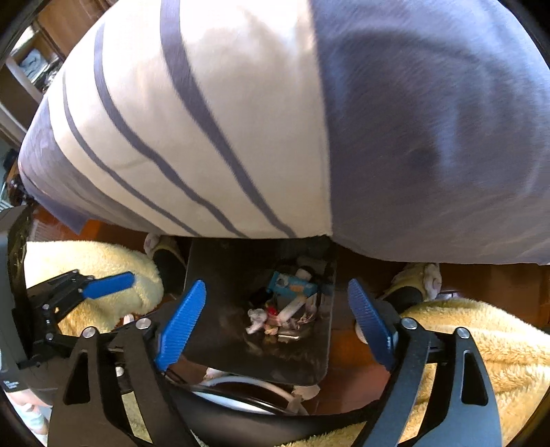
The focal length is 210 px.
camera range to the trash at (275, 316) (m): 0.408
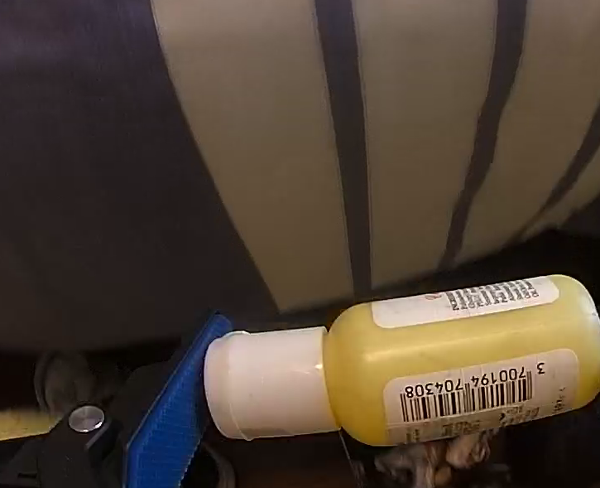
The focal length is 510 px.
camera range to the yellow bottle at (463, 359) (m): 0.089
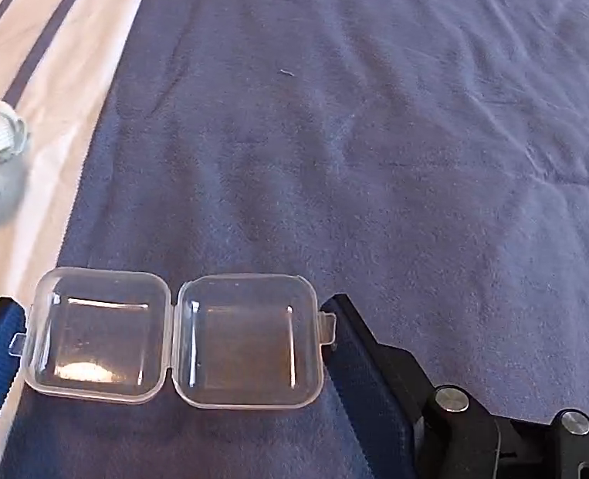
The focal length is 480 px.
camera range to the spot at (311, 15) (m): 0.242
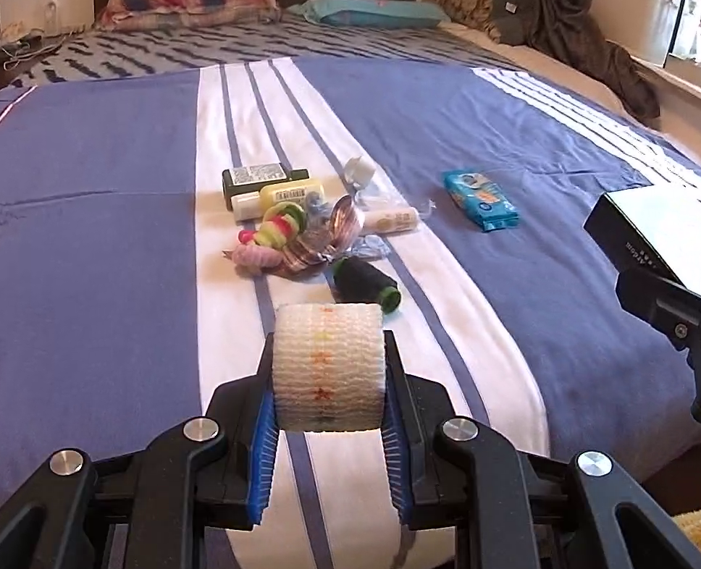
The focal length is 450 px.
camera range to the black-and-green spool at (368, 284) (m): 0.289
